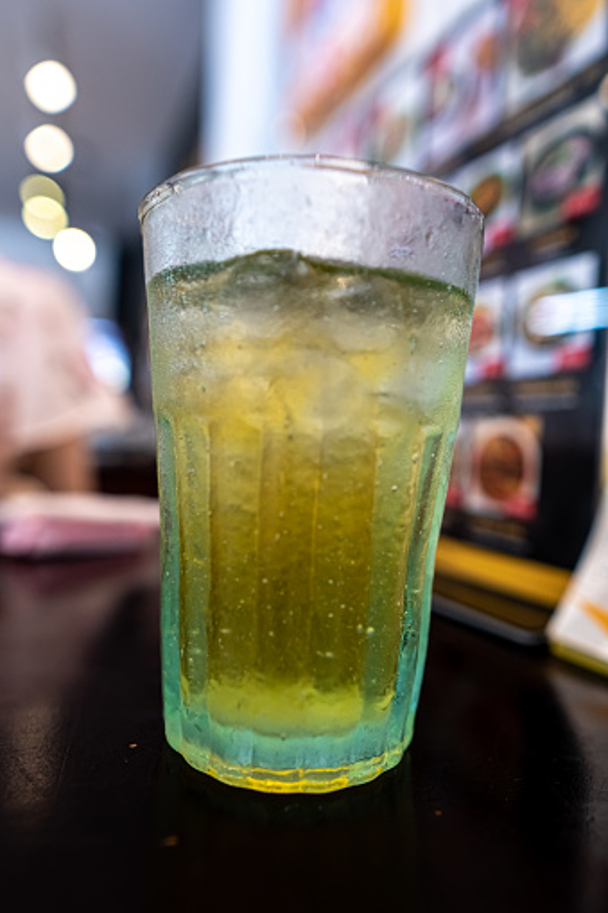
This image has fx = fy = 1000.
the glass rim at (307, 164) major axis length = 2.7in
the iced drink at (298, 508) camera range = 8.4in
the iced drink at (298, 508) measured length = 4.5in
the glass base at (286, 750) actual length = 1.9in
